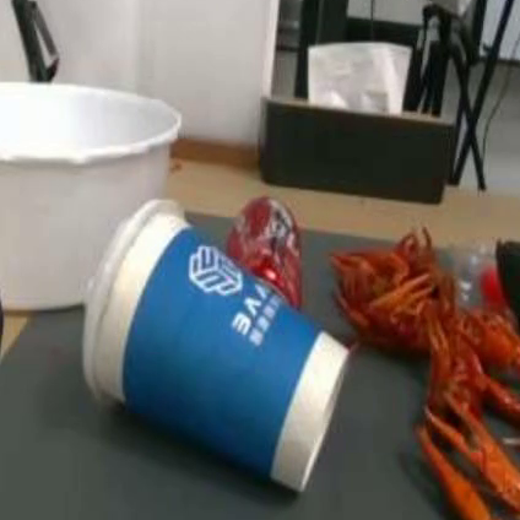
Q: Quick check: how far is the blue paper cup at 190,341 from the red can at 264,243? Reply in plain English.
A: Close to 108 mm.
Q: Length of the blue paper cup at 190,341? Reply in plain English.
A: It's about 120 mm long.
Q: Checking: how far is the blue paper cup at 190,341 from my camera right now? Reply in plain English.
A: The blue paper cup at 190,341 sits about 280 mm away.
